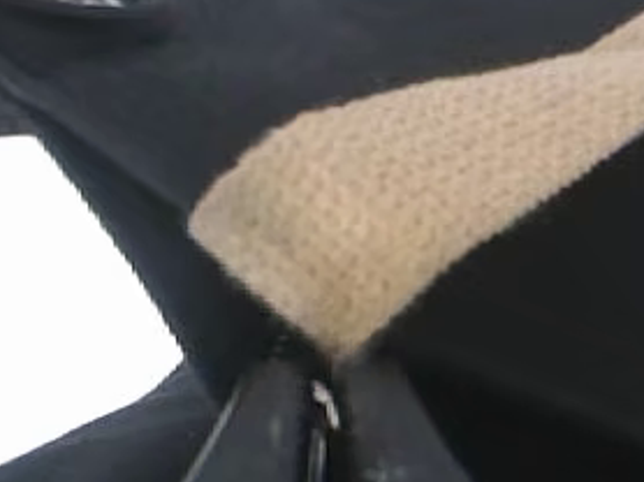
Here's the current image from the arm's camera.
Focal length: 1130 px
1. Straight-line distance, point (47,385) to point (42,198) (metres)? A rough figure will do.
Approximately 0.07 m.
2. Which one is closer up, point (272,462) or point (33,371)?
Point (272,462).
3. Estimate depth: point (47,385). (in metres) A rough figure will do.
Approximately 0.39 m.
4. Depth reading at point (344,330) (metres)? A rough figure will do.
Approximately 0.12 m.
